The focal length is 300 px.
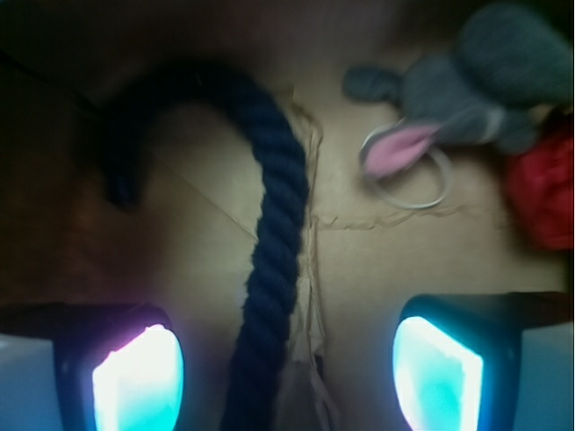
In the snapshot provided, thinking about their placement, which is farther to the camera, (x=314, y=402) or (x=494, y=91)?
(x=314, y=402)

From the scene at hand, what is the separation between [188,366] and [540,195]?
0.476ft

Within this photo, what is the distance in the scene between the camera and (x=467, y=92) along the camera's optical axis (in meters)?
0.09

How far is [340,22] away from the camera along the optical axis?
4.68 inches

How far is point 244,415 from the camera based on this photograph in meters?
0.10

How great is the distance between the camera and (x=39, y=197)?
4.12 inches

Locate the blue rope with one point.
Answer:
(274,242)

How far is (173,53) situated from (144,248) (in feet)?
0.28

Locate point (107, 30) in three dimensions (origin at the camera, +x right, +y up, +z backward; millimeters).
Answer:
(-57, 66, -96)

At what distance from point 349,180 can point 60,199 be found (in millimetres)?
117

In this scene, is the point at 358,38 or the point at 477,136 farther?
the point at 358,38

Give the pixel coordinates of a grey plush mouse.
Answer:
(467, 81)

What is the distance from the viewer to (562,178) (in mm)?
80

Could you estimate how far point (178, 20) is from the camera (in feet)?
0.35

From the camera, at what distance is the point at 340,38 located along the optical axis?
12.2 centimetres

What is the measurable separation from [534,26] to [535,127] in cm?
3.2

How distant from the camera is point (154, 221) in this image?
13.2 cm

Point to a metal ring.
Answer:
(413, 184)

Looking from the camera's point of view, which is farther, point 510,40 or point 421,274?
point 421,274

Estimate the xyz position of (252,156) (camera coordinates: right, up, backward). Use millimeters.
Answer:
(-9, 27, -129)
